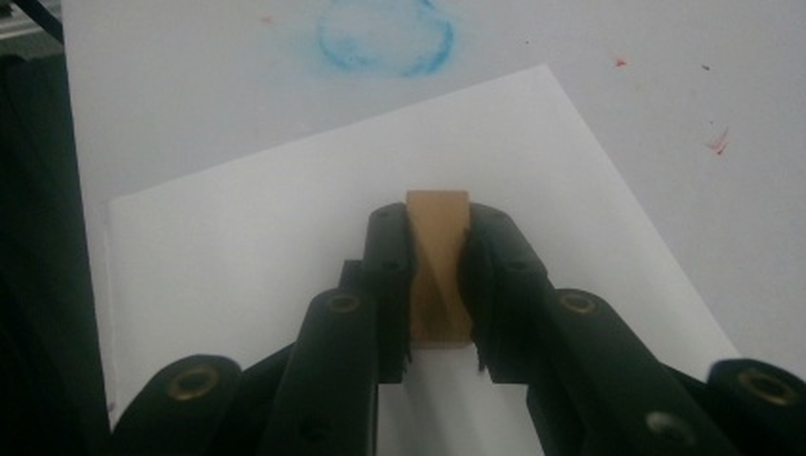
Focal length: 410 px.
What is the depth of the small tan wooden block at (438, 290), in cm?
9.6
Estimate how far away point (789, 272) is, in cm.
12.1
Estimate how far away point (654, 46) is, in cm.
15.1
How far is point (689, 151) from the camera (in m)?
0.14
